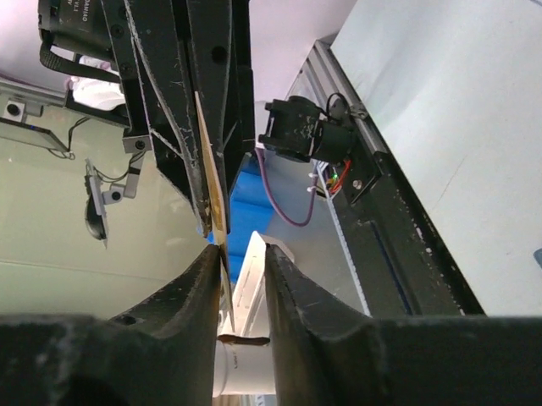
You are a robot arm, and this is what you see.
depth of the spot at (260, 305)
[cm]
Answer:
about 68.9 cm
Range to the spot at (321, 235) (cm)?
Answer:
about 62.4 cm
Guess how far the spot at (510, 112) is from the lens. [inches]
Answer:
about 14.6 in
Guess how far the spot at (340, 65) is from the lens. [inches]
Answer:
about 27.8 in
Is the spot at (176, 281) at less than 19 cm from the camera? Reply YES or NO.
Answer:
YES
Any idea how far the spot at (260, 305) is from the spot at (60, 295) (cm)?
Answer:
about 124.7 cm
